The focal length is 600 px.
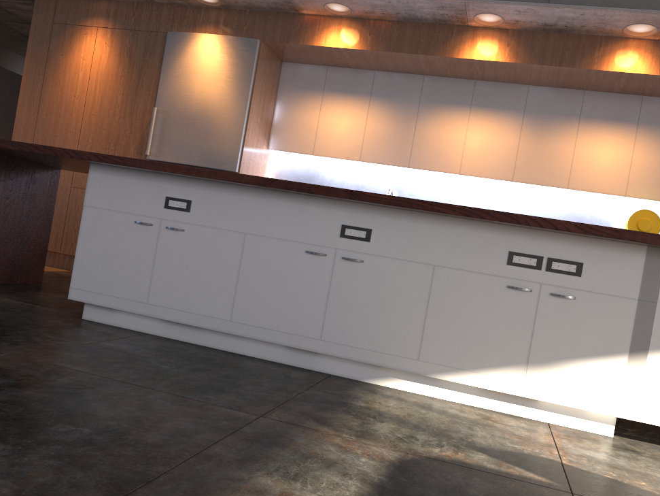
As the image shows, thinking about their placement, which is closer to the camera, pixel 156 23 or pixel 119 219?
pixel 119 219

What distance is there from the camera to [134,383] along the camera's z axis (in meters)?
2.40

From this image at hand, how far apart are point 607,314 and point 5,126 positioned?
739 cm

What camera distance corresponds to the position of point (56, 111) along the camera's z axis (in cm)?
618

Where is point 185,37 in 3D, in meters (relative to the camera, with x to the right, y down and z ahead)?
(-1.37, -1.99, 5.77)

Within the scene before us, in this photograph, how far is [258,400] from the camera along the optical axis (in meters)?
2.44

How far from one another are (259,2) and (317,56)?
0.71m

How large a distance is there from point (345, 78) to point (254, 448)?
15.4 feet

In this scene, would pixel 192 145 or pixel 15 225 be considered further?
pixel 192 145

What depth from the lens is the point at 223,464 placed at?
1.71 m

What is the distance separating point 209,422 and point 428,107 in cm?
434

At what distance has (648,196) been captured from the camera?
5151 mm

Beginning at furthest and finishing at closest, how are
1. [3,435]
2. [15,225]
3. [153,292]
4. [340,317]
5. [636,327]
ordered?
[15,225] > [153,292] > [340,317] > [636,327] > [3,435]

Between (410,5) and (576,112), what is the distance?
179cm

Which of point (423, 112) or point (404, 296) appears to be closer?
point (404, 296)

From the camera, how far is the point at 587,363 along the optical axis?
2.78m

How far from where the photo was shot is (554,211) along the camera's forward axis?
5578 millimetres

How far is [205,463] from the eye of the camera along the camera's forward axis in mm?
1698

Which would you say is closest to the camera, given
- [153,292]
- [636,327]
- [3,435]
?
[3,435]

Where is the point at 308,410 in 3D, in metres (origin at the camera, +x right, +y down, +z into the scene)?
(-0.08, 0.65, 2.40)

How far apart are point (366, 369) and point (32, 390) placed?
5.21 ft

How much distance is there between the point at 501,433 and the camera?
2.52m

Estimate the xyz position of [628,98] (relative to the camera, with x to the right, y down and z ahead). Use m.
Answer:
(2.63, -1.32, 5.23)
